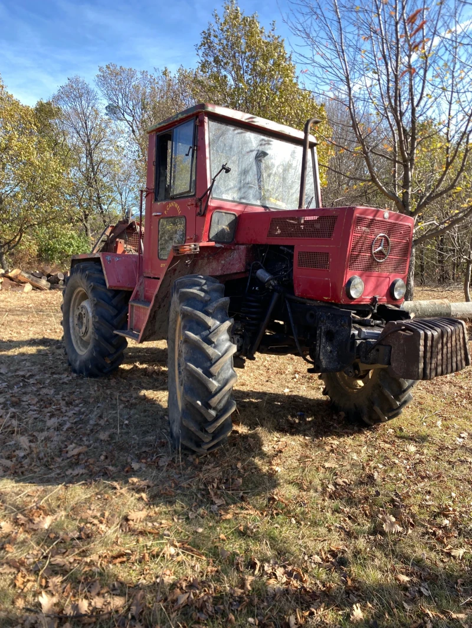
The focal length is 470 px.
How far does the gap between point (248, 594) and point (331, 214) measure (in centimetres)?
266

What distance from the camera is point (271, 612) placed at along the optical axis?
2.38 m

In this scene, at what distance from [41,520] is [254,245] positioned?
2.87 m

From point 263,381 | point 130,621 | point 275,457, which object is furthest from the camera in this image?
point 263,381

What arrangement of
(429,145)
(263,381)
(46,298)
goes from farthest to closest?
(46,298) > (429,145) > (263,381)

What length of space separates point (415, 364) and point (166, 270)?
237 centimetres

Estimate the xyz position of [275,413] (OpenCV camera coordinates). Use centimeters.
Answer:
(42, 107, 501)

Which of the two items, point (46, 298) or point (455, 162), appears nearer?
point (455, 162)

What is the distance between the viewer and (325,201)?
1528 cm

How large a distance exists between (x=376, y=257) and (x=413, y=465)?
1.75 m

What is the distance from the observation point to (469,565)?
9.04ft

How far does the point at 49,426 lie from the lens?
14.5 ft

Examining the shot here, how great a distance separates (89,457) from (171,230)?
2.43 m

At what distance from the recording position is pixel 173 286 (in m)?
4.28

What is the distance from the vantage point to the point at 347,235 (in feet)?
11.8

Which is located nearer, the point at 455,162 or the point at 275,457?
the point at 275,457

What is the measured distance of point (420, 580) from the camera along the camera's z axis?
8.62 ft

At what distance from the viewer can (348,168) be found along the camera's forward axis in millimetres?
16594

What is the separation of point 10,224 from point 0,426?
1403 centimetres

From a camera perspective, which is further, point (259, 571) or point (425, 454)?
point (425, 454)

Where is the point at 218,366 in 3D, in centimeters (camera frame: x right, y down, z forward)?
(-13, 39, 345)

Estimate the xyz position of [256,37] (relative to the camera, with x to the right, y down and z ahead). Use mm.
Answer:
(547, -7220, 12250)

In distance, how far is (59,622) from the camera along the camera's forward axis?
2258 millimetres
